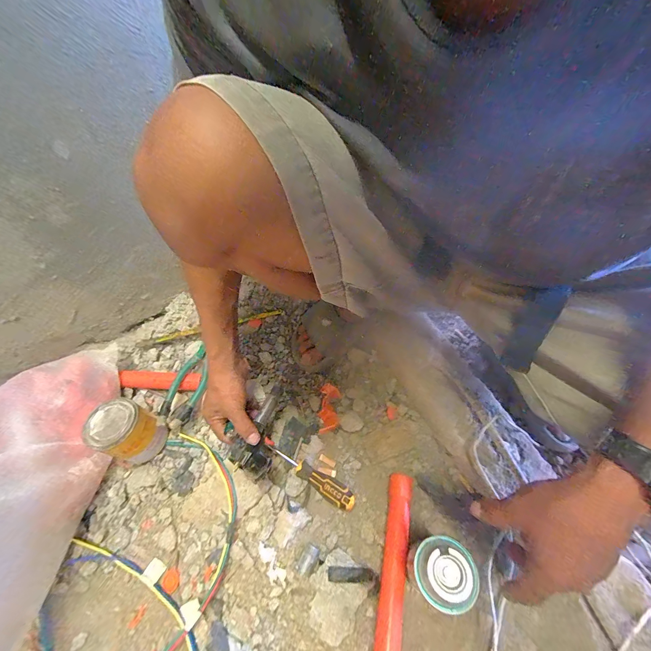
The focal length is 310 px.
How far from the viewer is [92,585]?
0.466 m

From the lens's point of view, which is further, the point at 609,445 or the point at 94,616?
the point at 94,616

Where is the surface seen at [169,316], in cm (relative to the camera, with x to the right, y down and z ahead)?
(-32.6, -1.9, 63.9)

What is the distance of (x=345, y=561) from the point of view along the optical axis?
44.6cm

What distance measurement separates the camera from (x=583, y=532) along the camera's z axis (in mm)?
249

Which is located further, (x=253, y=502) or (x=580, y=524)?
(x=253, y=502)

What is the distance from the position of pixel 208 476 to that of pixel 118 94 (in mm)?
553

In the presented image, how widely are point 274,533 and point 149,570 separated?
196 mm

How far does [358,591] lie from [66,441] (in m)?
0.504

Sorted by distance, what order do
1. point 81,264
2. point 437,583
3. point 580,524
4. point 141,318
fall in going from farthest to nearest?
point 141,318
point 81,264
point 437,583
point 580,524

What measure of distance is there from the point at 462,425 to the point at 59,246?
67.8 cm

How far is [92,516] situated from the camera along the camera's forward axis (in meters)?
0.520

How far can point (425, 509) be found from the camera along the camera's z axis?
19.72 inches

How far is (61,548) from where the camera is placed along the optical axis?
0.456 m

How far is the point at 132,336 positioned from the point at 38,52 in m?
0.463

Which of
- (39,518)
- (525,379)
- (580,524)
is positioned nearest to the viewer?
(580,524)

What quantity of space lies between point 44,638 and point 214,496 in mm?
278

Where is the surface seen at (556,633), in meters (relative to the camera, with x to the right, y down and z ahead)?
(0.288, 0.383, 0.382)

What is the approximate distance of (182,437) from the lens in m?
0.567

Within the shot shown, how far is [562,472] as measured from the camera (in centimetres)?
52.0

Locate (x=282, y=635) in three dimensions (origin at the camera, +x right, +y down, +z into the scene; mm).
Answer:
(-59, 427, 422)

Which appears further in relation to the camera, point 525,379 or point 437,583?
point 525,379

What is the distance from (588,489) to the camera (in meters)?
0.251
